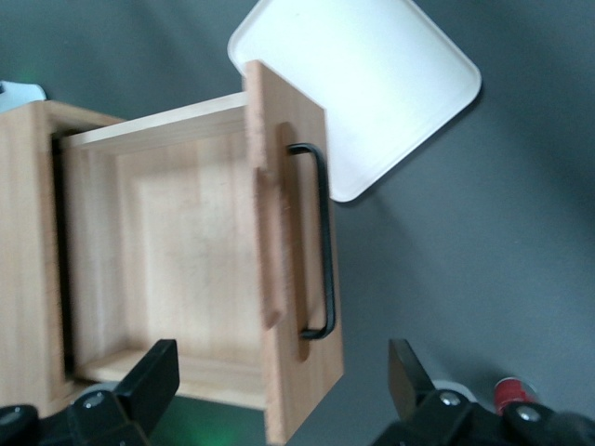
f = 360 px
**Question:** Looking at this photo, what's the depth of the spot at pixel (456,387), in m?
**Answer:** The depth is 0.500m.

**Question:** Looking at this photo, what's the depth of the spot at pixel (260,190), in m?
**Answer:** The depth is 0.287m.

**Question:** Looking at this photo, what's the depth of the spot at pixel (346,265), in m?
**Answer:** The depth is 0.572m.

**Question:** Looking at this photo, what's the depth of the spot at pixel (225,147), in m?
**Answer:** The depth is 0.413m.

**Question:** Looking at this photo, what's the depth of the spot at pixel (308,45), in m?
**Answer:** The depth is 0.590m.

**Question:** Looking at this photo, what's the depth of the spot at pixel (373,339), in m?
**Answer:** The depth is 0.555m.

